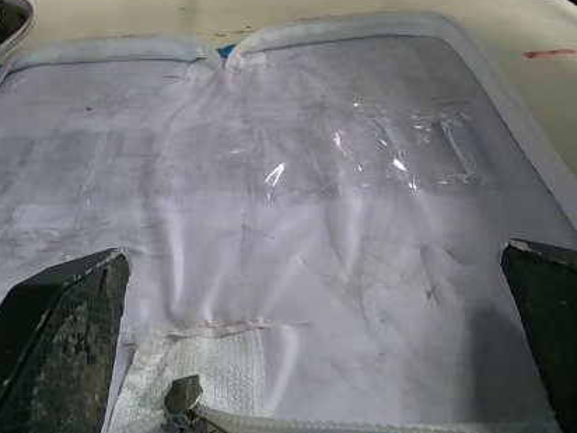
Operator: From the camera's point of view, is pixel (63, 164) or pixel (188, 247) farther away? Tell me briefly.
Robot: The farther one is pixel (63, 164).
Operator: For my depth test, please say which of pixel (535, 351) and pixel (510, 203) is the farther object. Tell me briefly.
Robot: I'd go with pixel (510, 203).
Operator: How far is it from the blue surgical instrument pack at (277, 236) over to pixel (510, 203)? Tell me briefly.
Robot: About 57 mm, straight-line.
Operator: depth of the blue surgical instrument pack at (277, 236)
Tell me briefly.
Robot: 122 mm.
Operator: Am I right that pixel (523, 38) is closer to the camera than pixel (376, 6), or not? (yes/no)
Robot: yes
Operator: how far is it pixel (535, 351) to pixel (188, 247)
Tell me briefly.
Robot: Roughly 70 mm.
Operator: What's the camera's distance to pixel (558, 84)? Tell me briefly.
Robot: 191 mm from the camera.
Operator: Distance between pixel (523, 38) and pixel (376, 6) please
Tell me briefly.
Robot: About 69 mm.
